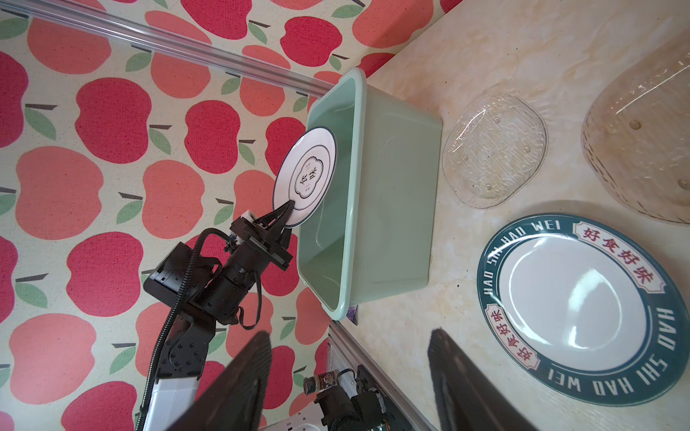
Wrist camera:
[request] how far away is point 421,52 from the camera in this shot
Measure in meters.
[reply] Depth: 0.508 m.
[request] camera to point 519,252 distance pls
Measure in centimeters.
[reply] 31.3 cm.
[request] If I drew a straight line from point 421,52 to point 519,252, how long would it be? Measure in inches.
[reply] approx 16.3 in
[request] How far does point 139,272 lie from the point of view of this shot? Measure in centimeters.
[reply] 59.2 cm.
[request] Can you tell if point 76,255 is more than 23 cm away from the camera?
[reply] Yes
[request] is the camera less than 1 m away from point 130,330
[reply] Yes
